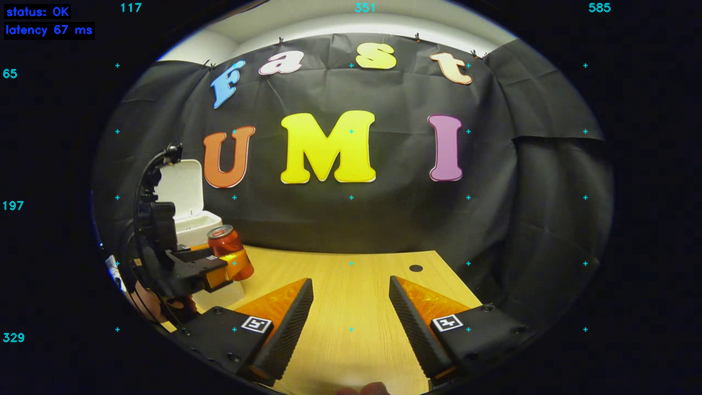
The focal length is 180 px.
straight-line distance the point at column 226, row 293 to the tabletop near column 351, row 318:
364 millimeters
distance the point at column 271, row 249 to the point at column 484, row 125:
1186 millimeters
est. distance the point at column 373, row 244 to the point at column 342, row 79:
812 millimeters
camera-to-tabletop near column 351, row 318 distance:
376 millimeters
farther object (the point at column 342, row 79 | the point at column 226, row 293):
the point at column 342, row 79
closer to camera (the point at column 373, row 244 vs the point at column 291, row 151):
the point at column 291, row 151
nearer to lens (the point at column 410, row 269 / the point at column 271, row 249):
the point at column 410, row 269
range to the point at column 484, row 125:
555 millimeters
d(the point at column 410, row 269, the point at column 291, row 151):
686 millimeters
